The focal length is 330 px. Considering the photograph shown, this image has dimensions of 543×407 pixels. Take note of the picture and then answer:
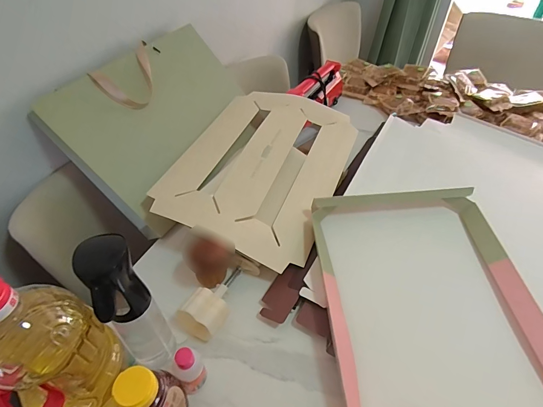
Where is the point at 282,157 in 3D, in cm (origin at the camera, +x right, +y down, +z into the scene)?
(2.2, -9.2, 66.6)

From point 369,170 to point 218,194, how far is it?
1.071 feet

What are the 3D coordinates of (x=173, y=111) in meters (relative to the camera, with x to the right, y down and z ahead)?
(-0.220, -0.207, 0.750)

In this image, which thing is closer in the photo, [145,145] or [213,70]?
[145,145]

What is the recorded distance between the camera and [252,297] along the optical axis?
0.56m

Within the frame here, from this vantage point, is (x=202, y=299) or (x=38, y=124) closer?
(x=202, y=299)

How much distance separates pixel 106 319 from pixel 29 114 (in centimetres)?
44.2

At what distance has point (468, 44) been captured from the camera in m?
1.41

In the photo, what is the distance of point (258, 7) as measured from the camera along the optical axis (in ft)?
3.59

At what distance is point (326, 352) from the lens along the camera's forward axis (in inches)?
19.55

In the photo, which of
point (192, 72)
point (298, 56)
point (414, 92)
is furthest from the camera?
point (298, 56)

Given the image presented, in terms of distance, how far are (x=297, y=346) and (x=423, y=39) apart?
1.71m

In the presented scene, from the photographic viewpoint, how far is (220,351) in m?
0.51

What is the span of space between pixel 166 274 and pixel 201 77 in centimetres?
49.6

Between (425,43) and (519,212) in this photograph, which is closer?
(519,212)

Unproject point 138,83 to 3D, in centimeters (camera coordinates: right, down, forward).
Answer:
(-27.7, -25.0, 69.4)

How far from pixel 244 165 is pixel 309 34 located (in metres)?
0.97

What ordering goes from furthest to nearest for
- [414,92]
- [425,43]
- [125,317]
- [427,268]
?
[425,43] → [414,92] → [427,268] → [125,317]

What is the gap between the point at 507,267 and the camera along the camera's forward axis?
0.52 m

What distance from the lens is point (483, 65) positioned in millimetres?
1413

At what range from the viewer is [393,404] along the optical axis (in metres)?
0.56

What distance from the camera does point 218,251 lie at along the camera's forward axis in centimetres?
56.0

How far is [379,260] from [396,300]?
2.98 inches
